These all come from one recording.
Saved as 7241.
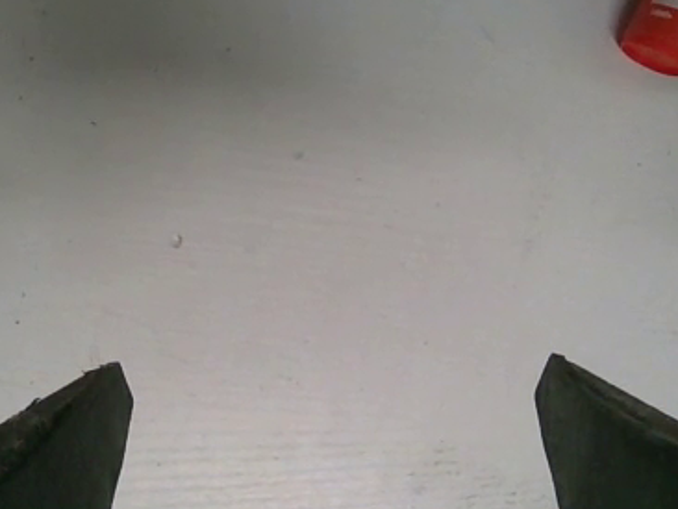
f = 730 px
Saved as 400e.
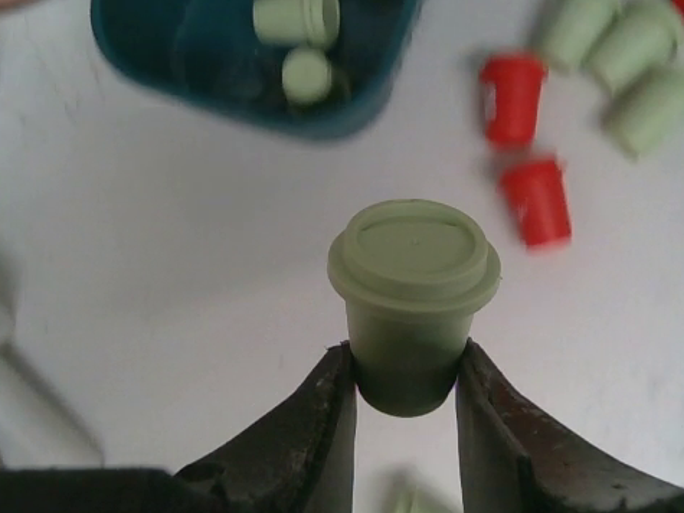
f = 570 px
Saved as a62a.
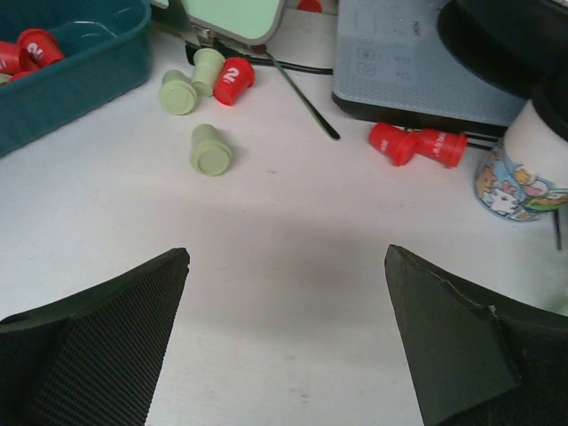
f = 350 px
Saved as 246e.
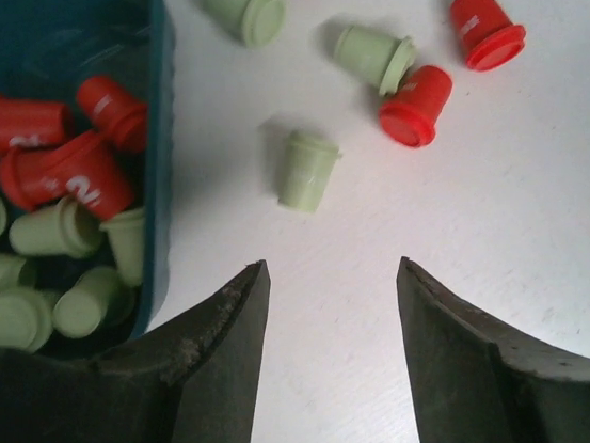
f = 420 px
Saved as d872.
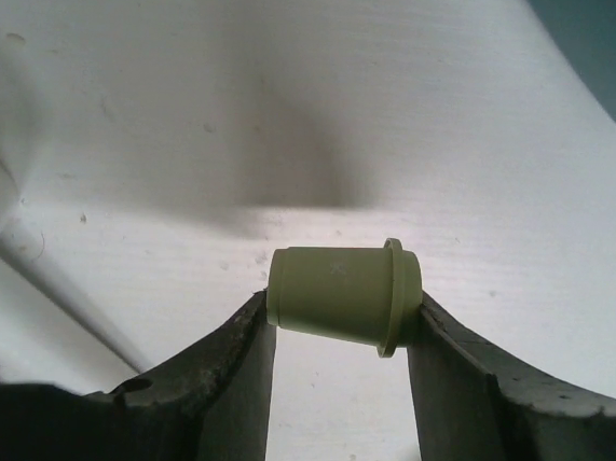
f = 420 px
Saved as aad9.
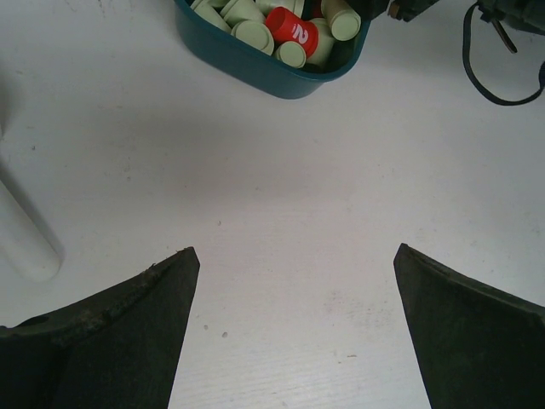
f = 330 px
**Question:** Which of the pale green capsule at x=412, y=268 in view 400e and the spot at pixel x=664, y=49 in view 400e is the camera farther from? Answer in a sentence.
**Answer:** I'd go with the spot at pixel x=664, y=49 in view 400e.

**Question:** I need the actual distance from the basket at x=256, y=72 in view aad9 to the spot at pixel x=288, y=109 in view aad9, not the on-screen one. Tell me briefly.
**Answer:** 5.3cm

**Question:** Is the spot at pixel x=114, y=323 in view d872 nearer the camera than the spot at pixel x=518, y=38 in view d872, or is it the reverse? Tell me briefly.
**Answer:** The spot at pixel x=518, y=38 in view d872, I think.

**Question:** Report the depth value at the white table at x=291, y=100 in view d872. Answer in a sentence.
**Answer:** I'd estimate 13.9cm.

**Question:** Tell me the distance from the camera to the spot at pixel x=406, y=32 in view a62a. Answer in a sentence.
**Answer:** It's roughly 38.7cm from the lens.

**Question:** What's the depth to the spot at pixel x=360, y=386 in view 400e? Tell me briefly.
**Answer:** Somewhere near 13.3cm.

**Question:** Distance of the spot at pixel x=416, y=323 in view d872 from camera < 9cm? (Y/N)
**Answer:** N

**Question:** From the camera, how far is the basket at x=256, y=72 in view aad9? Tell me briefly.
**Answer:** Close to 27.6cm.

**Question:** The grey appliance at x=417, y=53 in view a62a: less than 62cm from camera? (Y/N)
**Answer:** Y

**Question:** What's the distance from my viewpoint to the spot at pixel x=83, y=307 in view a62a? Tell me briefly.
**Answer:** Roughly 8.4cm from the viewpoint.

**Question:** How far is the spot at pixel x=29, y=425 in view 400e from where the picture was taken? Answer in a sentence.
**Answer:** Its depth is about 32.2cm.

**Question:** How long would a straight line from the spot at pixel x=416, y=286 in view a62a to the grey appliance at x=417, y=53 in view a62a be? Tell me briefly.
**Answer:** Close to 33.4cm.

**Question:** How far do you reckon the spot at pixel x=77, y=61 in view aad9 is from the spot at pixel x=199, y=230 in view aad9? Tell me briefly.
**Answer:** Roughly 16.5cm in a straight line.

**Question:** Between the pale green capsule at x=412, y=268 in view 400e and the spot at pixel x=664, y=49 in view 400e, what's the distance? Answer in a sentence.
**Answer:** I get 24.4cm.

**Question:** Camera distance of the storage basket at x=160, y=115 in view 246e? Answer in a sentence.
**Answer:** I'd estimate 20.6cm.

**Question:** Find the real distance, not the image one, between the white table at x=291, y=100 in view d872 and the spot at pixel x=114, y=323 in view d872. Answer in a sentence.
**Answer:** I get 11.6cm.

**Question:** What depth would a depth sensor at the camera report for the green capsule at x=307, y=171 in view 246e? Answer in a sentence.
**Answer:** The camera is 23.5cm from the green capsule at x=307, y=171 in view 246e.

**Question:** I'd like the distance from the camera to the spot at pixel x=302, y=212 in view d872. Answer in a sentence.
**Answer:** It's about 16.0cm away.

